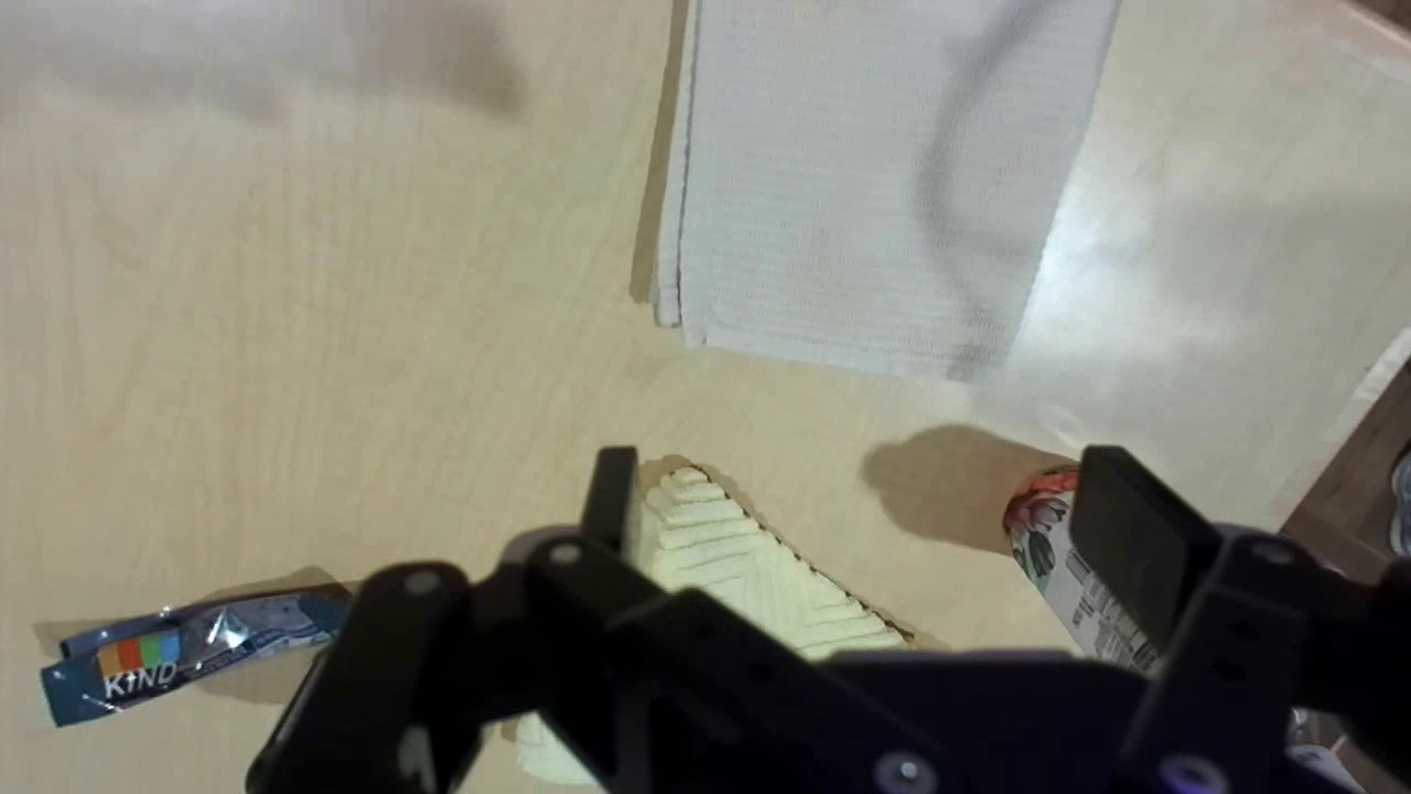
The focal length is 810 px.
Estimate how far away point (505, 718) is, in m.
0.116
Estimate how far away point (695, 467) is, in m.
0.430
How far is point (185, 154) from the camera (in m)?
0.362
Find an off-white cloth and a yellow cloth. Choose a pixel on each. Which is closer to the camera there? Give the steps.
Off-white cloth: pixel (872, 186), depth ≈ 37.7 cm
Yellow cloth: pixel (760, 569), depth ≈ 43.3 cm
Comparison: 37.7 < 43.3
Answer: off-white cloth
